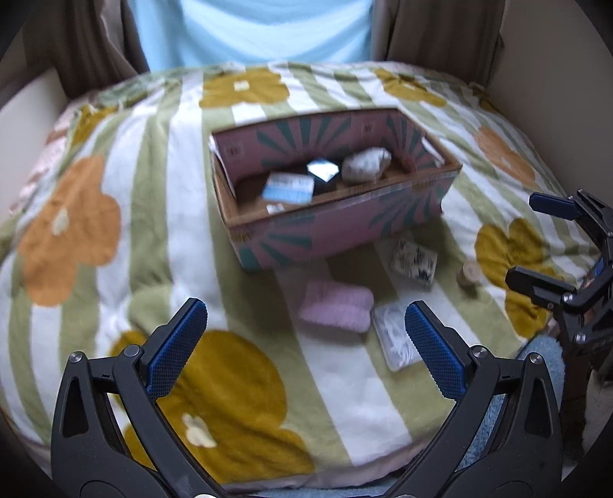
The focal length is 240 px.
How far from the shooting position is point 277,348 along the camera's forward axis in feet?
0.830

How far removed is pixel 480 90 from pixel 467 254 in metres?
1.072

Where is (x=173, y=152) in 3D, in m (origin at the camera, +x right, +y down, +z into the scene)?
(-0.248, -0.170, 0.373)

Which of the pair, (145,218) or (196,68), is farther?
(196,68)

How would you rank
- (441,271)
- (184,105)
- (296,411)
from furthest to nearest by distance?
(184,105) > (441,271) > (296,411)

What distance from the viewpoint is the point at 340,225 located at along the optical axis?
0.881 feet

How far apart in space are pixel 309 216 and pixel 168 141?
357mm

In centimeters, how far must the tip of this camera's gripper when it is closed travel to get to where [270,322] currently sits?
15.5

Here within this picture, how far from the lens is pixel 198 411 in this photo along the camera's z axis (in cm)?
19.7

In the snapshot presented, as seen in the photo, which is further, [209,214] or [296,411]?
[209,214]

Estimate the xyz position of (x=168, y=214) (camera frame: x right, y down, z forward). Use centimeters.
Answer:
(-21.2, -4.4, 32.3)

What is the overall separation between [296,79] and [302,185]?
0.485 m

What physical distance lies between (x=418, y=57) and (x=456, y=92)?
11.08 inches

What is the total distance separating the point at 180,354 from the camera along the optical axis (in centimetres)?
8.2

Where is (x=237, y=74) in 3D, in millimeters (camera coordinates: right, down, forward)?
(-220, -550, 607)

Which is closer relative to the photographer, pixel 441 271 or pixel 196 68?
pixel 441 271

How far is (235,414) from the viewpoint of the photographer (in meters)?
0.203

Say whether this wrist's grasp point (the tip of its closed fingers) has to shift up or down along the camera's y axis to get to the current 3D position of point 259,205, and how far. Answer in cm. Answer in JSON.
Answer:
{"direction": "up", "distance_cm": 8.9}

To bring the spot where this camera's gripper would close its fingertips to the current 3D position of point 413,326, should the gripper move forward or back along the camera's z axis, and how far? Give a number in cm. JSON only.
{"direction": "back", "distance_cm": 3.0}

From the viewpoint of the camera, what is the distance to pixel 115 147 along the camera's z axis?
338 mm

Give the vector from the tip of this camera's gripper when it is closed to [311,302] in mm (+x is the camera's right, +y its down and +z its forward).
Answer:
(7, 34, 141)

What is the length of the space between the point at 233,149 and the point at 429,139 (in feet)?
1.000

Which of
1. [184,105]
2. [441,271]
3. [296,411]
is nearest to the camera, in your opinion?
[296,411]

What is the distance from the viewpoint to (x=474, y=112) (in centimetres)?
61.3

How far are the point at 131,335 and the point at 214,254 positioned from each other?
0.543ft

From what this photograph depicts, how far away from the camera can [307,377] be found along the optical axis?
0.781ft

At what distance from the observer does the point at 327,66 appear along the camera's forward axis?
0.673 meters
